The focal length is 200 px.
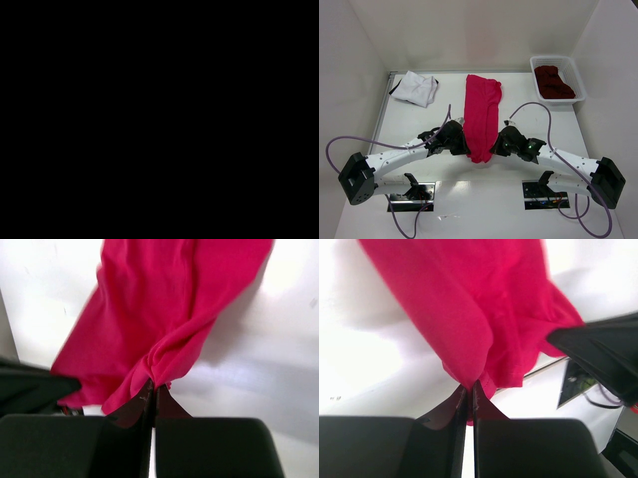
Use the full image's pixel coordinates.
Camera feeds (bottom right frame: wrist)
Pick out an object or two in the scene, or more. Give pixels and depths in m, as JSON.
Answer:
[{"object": "crimson t-shirt", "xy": [469, 304], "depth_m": 0.175}]

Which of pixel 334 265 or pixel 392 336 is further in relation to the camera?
pixel 392 336

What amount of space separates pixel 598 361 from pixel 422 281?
6.46 inches

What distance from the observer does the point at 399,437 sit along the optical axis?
0.032 metres

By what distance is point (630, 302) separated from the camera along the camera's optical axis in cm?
41.6

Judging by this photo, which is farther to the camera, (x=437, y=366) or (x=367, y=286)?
(x=437, y=366)

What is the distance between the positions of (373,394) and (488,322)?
0.467 feet

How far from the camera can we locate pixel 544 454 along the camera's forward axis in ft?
0.100

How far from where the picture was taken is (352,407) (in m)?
0.200

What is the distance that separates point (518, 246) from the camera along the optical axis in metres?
0.193

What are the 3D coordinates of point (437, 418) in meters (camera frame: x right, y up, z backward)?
(-0.016, -0.023, -0.076)

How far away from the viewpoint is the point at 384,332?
187 millimetres

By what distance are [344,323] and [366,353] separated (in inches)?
1.30

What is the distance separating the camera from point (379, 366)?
0.649 feet

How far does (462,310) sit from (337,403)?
0.503 feet

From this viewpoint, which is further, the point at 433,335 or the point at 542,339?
the point at 542,339

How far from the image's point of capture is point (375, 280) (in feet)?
0.543

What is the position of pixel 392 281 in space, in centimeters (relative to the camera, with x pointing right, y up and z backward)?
(-6.6, 6.2, -15.1)
